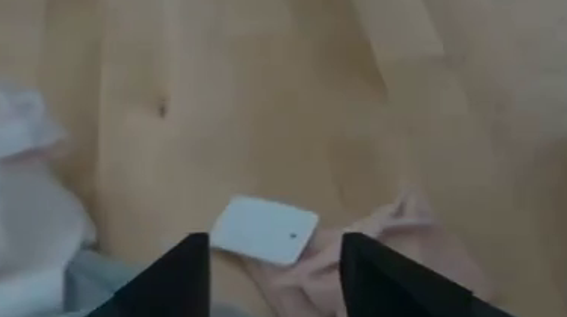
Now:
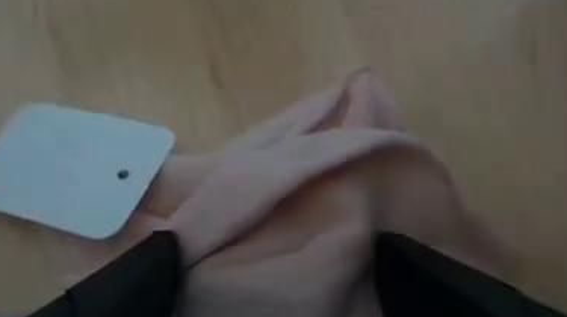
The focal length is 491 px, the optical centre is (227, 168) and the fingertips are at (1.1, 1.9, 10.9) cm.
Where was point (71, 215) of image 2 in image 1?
[276, 255]
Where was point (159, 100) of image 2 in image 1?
[308, 199]
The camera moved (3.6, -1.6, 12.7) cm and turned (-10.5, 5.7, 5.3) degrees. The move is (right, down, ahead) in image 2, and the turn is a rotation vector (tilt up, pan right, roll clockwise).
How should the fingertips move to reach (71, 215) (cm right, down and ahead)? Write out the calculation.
Same point in image 1: (276, 255)
Lens distortion: small
With the camera's turn undone = (276, 255) rotated by (10.5, -5.7, -5.3) degrees = (230, 161)
Disparity in x = 230 - 71 = 159 px
Pixels from centre = 230 - 227 = 3 px
Depth = (focal length * move right - pixels from centre * move ahead) / disparity = (491 * 3.6 - 3 * 12.7) / 159 = (1767.6 - 38.1) / 159 = 1729.5 / 159 = 10.9 cm
Right of the camera = (x - centre x) * depth / focal length = (71 - 227) * 10.9 / 491 = -3.5 cm
Down from the camera = (y - centre y) * depth / focal length = (215 - 168) * 10.9 / 491 = 1.0 cm
From the fingertips = (right, down, depth) - fingertips = (-3.5, 1.0, 10.9) - (1.1, 1.9, 10.9) = (-4.6, -0.9, 0.0) cm
Would closing now pinch that exact spot? maybe
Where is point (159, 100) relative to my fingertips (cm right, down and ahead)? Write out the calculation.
Same point in image 1: (308, 199)
Lens distortion: small
With the camera's turn undone = (308, 199) rotated by (10.5, -5.7, -5.3) degrees = (257, 104)
Disparity in x = 257 - 159 = 98 px
Pixels from centre = 257 - 227 = 30 px
Depth = (focal length * move right - pixels from centre * move ahead) / disparity = (491 * 3.6 - 30 * 12.7) / 98 = (1767.6 - 381) / 98 = 1386.6 / 98 = 14.1 cm
Right of the camera = (x - centre x) * depth / focal length = (159 - 227) * 14.1 / 491 = -2.0 cm
Down from the camera = (y - centre y) * depth / focal length = (100 - 168) * 14.1 / 491 = -2.0 cm
From the fingertips = (right, down, depth) - fingertips = (-2.0, -2.0, 14.1) - (1.1, 1.9, 10.9) = (-3.1, -3.9, 3.2) cm
Would closing now pinch that exact spot? no
